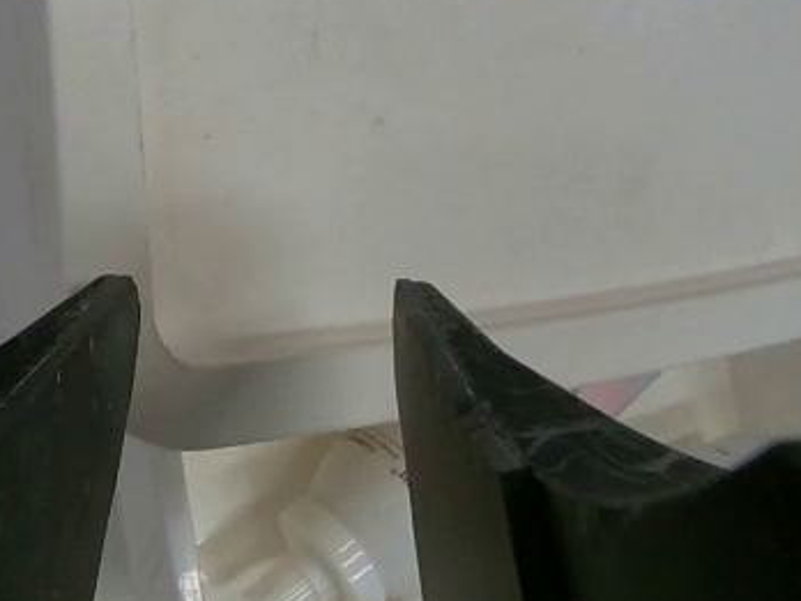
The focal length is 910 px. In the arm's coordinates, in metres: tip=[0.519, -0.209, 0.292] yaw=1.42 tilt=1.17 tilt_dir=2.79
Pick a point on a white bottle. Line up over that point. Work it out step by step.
White bottle: at (348, 563)
Where the gripper would land: (206, 314)
Offset right in the image ≈ 0.065 m
Offset up in the image ≈ -0.058 m
Image right, in the arm's axes = (cos(yaw), sin(yaw)) = (cos(1.42), sin(1.42)) = (0.150, 0.989)
Image up, in the arm's axes = (-sin(yaw), cos(yaw)) = (-0.989, 0.150)
Move = offset right × image right + offset up × image up = 0.065 × (0.150, 0.989) + (-0.058) × (-0.989, 0.150) = (0.067, 0.056) m
New position = tip + move = (0.519, -0.209) + (0.067, 0.056) = (0.586, -0.153) m
Distance to move = √(0.067² + 0.056²) = 0.087 m
Lined up before moving (within 0.02 m)? 0.087 ≥ 0.02, so no
